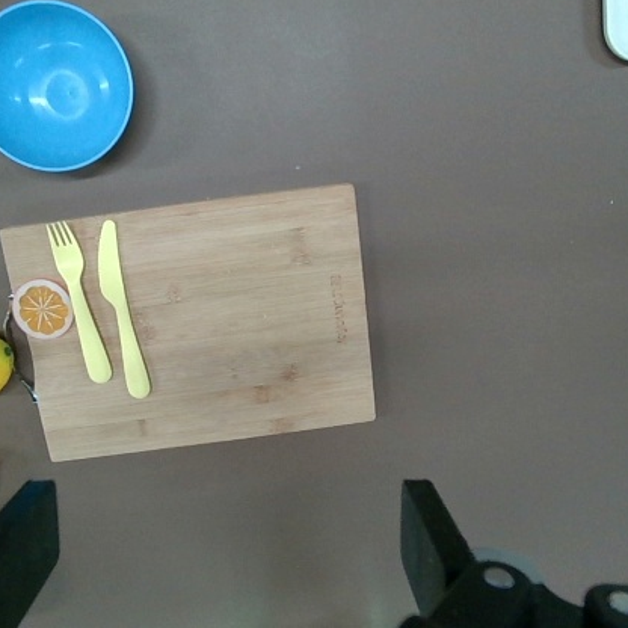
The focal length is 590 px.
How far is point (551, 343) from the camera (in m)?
0.589
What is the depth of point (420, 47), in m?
0.529
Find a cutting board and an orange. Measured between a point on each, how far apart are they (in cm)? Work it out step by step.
Cutting board: at (243, 287), depth ≈ 55.4 cm
Orange: at (43, 311), depth ≈ 54.8 cm
Gap in the image plane ≈ 19.0 cm
Depth gap = 55.4 - 54.8 = 0.6 cm
Straight-line distance = √(gap in the image plane² + depth gap²) = √(19.0² + 0.6²) = 19.0 cm
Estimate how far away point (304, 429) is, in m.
0.585
